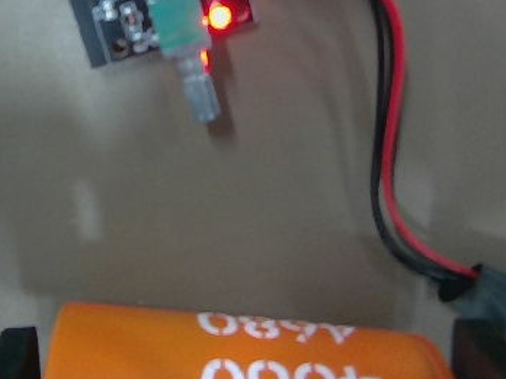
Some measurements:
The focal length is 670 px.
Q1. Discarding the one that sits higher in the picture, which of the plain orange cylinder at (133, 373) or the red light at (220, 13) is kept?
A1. the plain orange cylinder

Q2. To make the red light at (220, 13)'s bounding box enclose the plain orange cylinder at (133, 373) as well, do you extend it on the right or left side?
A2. left

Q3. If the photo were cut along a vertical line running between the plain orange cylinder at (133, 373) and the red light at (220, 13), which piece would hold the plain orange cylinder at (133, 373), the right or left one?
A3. left

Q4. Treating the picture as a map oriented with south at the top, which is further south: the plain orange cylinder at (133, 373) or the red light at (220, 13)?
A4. the red light

